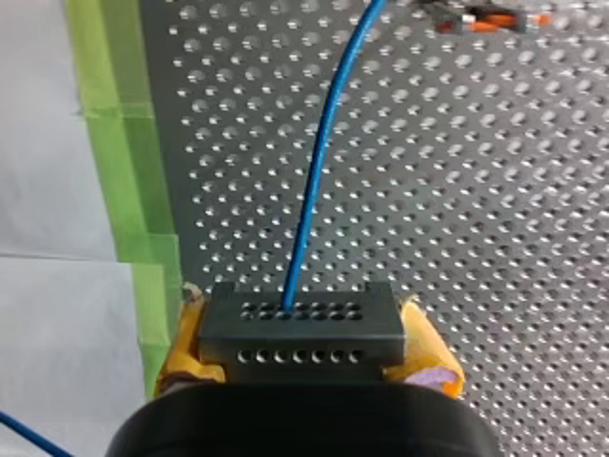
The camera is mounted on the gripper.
the spot at x=547, y=284 camera distance: 17.7 inches
the green tape at x=120, y=172 camera range: 16.9 inches
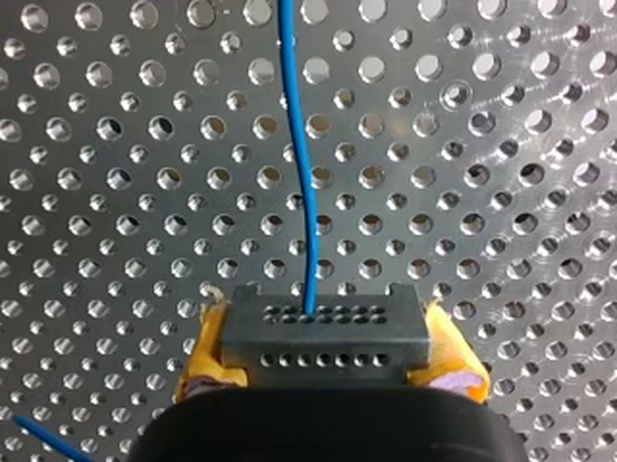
the connector at x=324, y=337 camera distance: 4.4 inches
the spot at x=83, y=316 camera range: 10.3 inches
